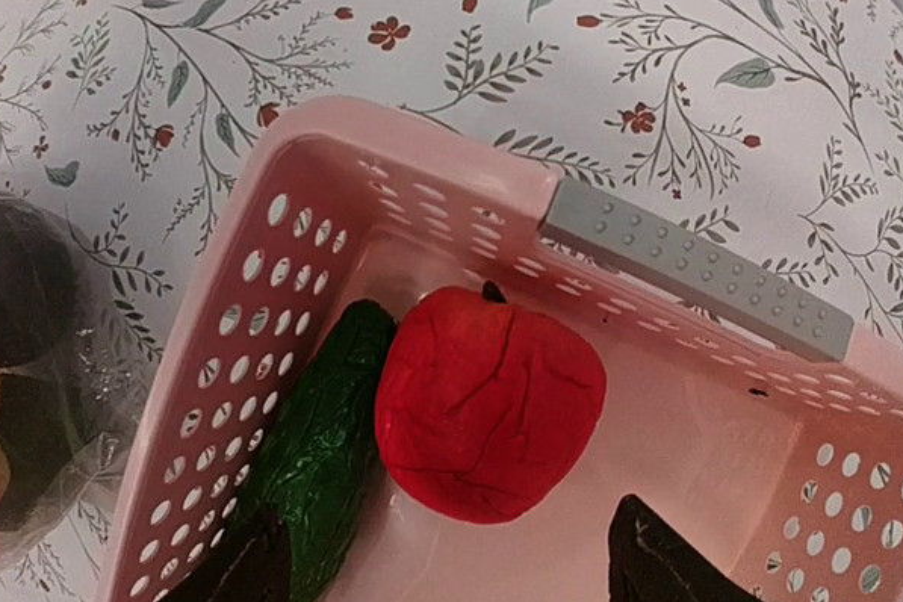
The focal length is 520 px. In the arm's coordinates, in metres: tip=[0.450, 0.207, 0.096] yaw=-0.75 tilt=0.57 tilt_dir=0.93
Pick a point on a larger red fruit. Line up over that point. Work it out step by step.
Larger red fruit: at (490, 390)
Where the gripper would land: (454, 490)
Gap right in the image ~ 0.009 m
Gap up in the image ~ 0.025 m
Image right, in the arm's axes = (cos(yaw), sin(yaw)) = (cos(-0.75), sin(-0.75)) = (0.732, -0.682)
Image up, in the arm's axes = (-sin(yaw), cos(yaw)) = (0.682, 0.732)
Move = gap right * image right + gap up * image up = 0.009 * (0.732, -0.682) + 0.025 * (0.682, 0.732) = (0.024, 0.012) m
Target = tip + move = (0.450, 0.207) + (0.024, 0.012) = (0.474, 0.219) m
Distance to move = sqrt(0.024**2 + 0.012**2) = 0.027 m
Already lined up (within 0.02 m)? 0.027 >= 0.02, so no
